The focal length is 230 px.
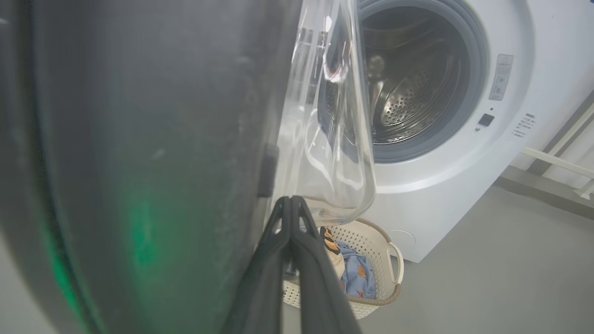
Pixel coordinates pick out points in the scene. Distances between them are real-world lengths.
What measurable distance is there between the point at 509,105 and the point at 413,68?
183 mm

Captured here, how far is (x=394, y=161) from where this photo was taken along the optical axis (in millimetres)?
532

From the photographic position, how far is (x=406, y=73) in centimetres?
46.5

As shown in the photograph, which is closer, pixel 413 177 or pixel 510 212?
pixel 413 177

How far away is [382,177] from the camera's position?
55.9 cm

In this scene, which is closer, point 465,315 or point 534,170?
point 465,315

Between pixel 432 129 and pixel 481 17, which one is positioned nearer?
pixel 481 17

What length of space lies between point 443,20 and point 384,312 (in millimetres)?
627

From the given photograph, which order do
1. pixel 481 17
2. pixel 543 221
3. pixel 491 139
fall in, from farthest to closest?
pixel 543 221
pixel 491 139
pixel 481 17

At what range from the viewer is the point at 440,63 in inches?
16.79

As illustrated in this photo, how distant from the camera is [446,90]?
45.0 cm

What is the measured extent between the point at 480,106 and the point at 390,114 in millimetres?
163

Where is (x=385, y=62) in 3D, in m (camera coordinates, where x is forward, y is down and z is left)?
(0.470, -0.199, -0.184)

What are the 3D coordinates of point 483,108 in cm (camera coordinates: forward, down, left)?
(42.9, -9.9, -35.8)

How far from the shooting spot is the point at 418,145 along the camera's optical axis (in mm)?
500

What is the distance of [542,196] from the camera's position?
1.179 m

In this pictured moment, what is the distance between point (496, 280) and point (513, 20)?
751 millimetres

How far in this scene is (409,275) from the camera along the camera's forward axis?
650mm

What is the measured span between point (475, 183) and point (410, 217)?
16.3 centimetres

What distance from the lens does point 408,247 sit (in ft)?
2.107

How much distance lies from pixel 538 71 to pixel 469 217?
75.0cm

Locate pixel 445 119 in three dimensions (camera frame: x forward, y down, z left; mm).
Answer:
(467, -83, -306)

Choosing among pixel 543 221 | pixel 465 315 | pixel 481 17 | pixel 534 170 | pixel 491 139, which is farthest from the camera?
pixel 534 170
